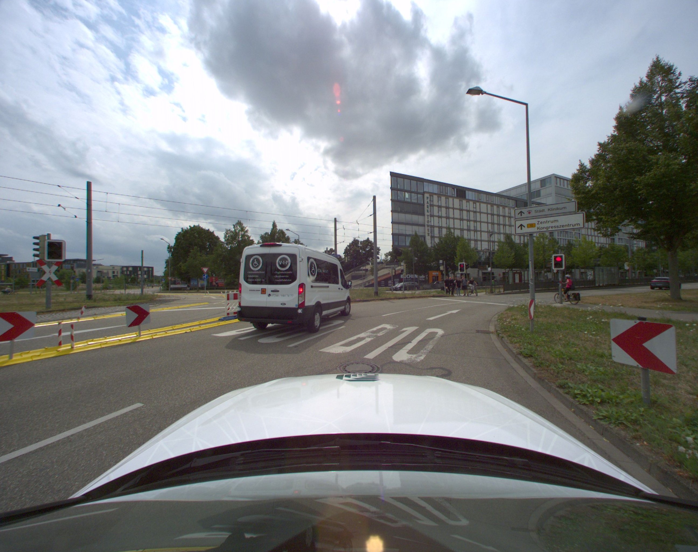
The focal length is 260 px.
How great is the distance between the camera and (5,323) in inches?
182

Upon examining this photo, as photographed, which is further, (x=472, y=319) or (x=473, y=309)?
(x=473, y=309)

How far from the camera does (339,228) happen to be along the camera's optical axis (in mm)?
28037

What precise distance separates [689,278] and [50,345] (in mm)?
90194

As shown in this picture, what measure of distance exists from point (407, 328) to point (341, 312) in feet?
10.9

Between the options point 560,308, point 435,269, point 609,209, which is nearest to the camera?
point 560,308

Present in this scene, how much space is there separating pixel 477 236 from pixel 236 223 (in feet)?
221

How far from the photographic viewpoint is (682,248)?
17.5 meters

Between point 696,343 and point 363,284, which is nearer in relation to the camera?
point 696,343

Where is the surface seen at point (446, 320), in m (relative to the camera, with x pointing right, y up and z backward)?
(3.64, -1.76, -10.20)

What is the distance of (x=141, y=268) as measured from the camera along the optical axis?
23064mm

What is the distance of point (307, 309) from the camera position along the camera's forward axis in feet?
23.0

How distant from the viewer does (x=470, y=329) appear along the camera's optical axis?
8.27 meters

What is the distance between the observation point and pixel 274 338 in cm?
688

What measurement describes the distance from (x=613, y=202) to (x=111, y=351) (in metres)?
23.0

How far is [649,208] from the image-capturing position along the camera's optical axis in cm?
1428

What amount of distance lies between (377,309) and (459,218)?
7183 cm

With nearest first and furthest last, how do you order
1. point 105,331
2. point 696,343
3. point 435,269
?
point 696,343 < point 105,331 < point 435,269

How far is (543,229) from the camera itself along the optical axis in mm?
11538

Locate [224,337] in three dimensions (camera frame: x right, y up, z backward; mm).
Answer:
(-3513, -1689, -7119)

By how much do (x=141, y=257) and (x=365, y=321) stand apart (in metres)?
23.5

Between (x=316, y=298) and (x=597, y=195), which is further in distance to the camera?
(x=597, y=195)

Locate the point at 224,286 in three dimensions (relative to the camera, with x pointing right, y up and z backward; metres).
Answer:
(-32.33, -3.09, -65.29)
